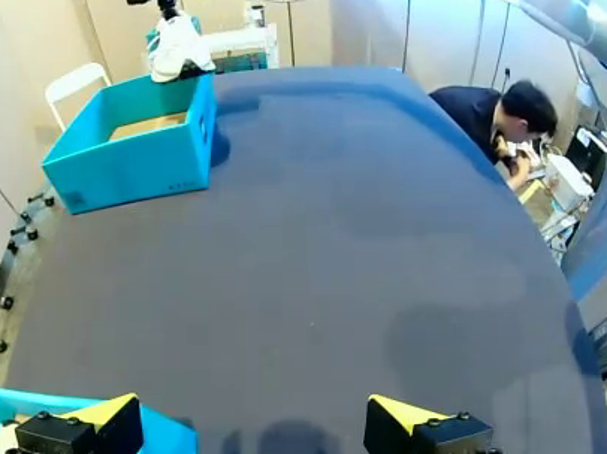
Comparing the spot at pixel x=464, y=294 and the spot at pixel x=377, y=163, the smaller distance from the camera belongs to the spot at pixel x=464, y=294.
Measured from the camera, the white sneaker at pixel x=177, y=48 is 17.7 inches away.
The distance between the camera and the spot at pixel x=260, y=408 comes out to 12.0 inches.
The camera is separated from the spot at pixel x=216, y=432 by 11.1 inches.
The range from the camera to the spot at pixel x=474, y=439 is 2.4 inches.
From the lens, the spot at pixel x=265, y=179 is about 22.6 inches away.
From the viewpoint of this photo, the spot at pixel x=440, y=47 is 75.2 inches away.
